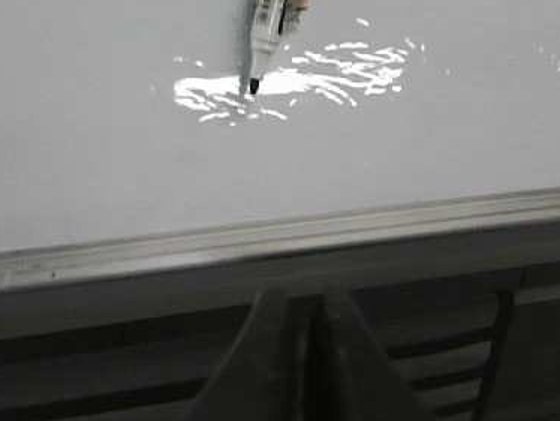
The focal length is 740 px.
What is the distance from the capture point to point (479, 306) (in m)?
0.50

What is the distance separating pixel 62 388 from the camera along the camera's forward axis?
1.476 ft

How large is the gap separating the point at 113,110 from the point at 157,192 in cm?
4.5

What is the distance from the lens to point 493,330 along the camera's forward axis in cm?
51.2

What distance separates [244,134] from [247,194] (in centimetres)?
3.0

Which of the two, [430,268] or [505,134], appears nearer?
[505,134]

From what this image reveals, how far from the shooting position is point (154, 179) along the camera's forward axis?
36.0 cm

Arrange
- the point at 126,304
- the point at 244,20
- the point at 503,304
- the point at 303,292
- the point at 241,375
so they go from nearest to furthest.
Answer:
1. the point at 241,375
2. the point at 244,20
3. the point at 126,304
4. the point at 303,292
5. the point at 503,304

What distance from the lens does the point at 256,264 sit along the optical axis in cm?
37.5

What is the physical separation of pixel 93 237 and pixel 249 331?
0.27 meters

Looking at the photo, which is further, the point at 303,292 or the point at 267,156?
the point at 303,292

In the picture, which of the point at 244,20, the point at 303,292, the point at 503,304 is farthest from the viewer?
the point at 503,304

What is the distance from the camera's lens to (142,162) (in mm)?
358

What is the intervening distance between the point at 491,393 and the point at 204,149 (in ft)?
1.13

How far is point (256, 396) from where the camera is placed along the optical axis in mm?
83

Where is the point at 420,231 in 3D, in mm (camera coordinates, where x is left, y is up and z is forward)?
(-73, -11, 388)

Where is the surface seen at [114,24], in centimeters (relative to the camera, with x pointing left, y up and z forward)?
(7.9, 8.8, 34.7)

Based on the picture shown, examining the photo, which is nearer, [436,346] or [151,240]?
[151,240]

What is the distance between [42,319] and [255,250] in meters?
0.11

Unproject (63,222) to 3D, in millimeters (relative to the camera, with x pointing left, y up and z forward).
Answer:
(102, -5, 354)

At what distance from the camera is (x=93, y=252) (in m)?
0.36

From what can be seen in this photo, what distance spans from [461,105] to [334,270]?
0.366 feet

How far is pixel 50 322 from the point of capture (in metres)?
0.39
